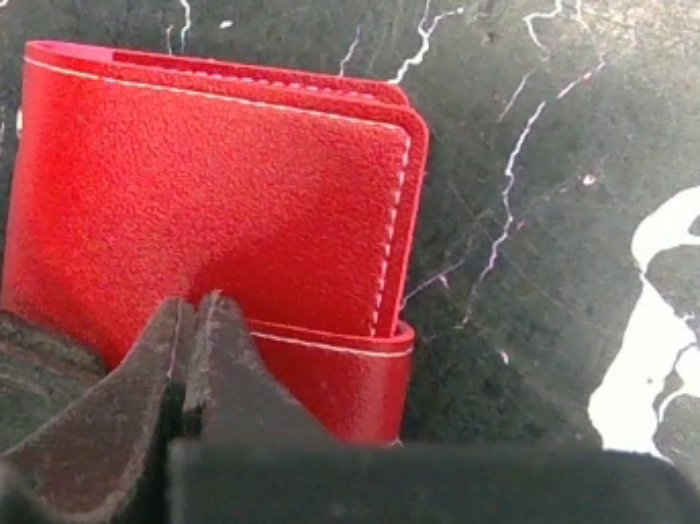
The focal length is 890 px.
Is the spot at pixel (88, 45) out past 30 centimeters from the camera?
No
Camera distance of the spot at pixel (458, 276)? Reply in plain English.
From the viewpoint of this photo, the spot at pixel (458, 276) is 15.9 centimeters away.
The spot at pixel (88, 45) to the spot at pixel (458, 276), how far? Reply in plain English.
As the crow flies, the spot at pixel (88, 45) to the spot at pixel (458, 276) is 8.4 centimeters.
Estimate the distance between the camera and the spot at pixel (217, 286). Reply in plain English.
The distance from the camera to the spot at pixel (217, 286) is 15.4 centimeters.
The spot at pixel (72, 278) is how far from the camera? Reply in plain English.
The spot at pixel (72, 278) lies at roughly 15.9 centimeters from the camera.
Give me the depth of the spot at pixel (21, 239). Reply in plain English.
The camera is separated from the spot at pixel (21, 239) by 16.1 centimeters.
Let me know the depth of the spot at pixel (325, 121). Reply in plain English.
Seen from the camera, the spot at pixel (325, 121) lies at a depth of 14.2 centimeters.
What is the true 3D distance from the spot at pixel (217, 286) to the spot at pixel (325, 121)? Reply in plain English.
The distance separating the spot at pixel (217, 286) and the spot at pixel (325, 121) is roughly 3.5 centimeters.
